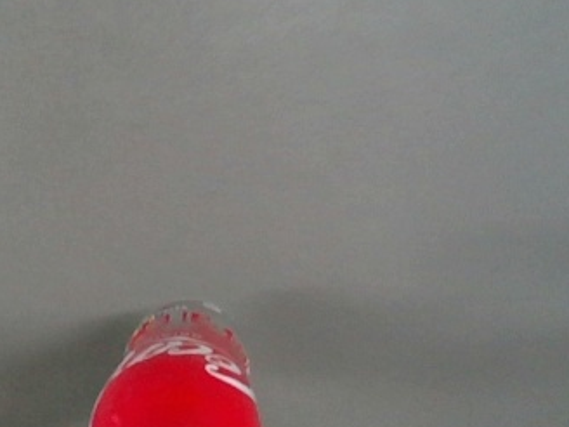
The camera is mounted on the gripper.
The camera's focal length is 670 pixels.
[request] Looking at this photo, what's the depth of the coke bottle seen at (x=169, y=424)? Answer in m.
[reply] 0.153 metres
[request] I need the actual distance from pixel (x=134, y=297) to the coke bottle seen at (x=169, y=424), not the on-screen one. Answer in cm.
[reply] 23.7 centimetres
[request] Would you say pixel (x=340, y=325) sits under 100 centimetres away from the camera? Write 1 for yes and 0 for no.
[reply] 1
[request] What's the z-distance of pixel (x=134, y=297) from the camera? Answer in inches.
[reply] 15.0 inches
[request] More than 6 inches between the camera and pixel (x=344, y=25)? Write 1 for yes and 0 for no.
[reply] 1
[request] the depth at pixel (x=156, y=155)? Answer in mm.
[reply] 373 millimetres
